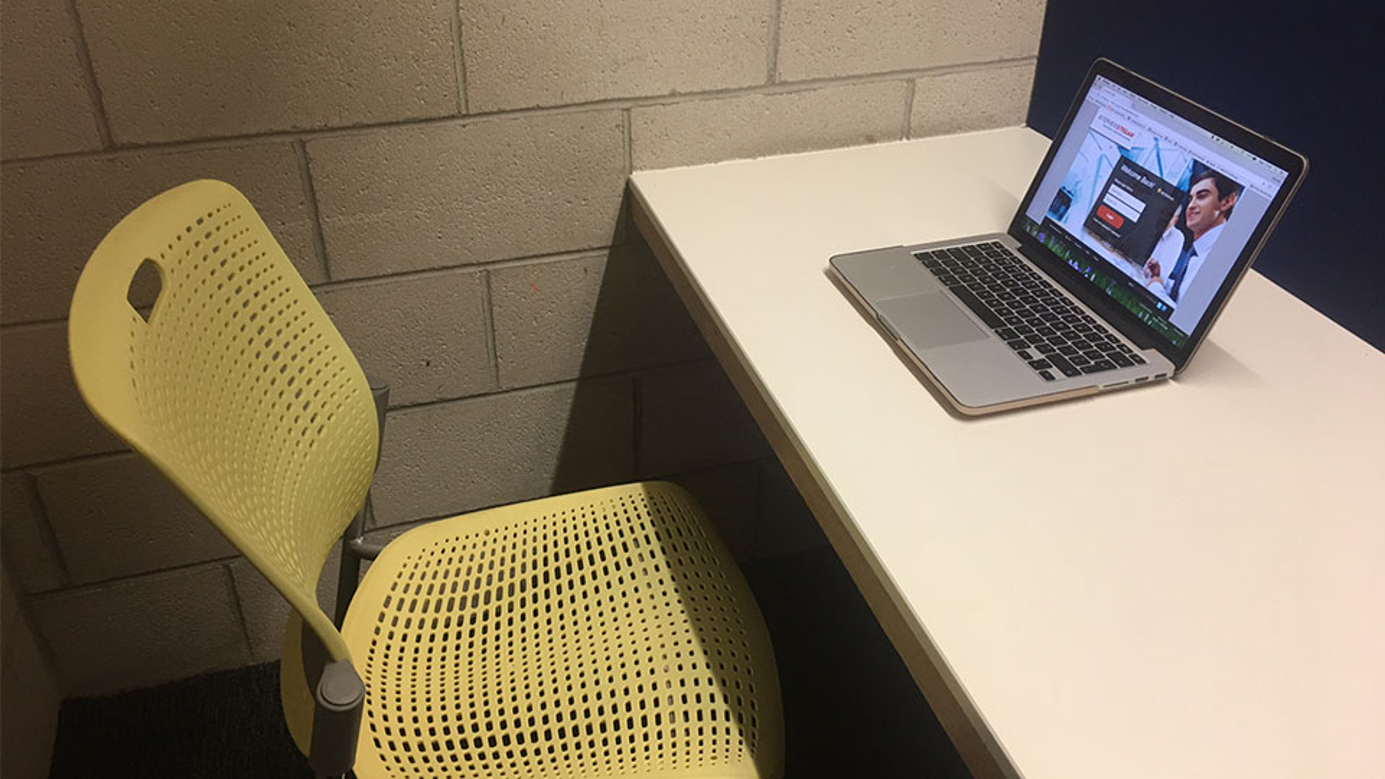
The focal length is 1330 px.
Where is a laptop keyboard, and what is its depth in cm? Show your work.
Pixel: (1029, 310)
Edges: (913, 253), (1115, 368)
Span in pixels = √((1115 - 913)² + (368 - 253)²) = 232 px
True span ≈ 22.1 cm
Distance from the camera = focal length · true span / span in pixels = 1330 · 22.1 / 232 = 126.7 cm
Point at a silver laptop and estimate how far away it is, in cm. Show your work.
Pixel: (1089, 254)
Edges: (912, 358), (1280, 146)
Span in pixels = √((1280 - 912)² + (358 - 146)²) = 425 px
True span ≈ 39.5 cm
Distance from the camera = focal length · true span / span in pixels = 1330 · 39.5 / 425 = 123.6 cm
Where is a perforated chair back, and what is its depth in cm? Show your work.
Pixel: (228, 384)
Edges: (137, 211), (345, 657)
Span in pixels = √((345 - 137)² + (657 - 211)²) = 492 px
True span ≈ 40.5 cm
Distance from the camera = focal length · true span / span in pixels = 1330 · 40.5 / 492 = 109.5 cm
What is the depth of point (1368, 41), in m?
1.25
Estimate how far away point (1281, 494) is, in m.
1.07
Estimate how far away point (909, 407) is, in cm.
114.7
